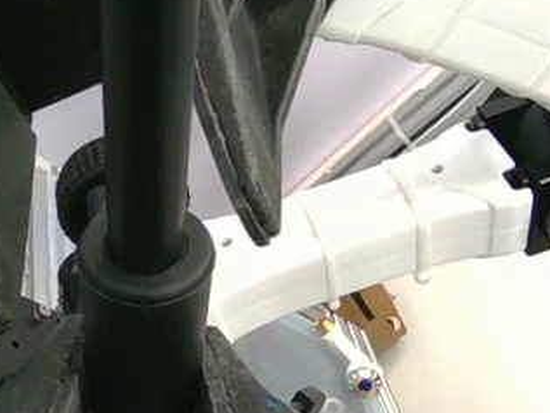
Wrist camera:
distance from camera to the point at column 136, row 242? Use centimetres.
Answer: 9.5
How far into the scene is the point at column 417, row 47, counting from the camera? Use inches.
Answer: 12.6
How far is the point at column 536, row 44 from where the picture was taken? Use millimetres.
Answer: 341
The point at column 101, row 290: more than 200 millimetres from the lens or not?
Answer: nope
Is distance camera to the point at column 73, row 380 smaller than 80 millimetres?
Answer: nope
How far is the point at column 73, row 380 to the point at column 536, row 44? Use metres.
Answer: 0.288
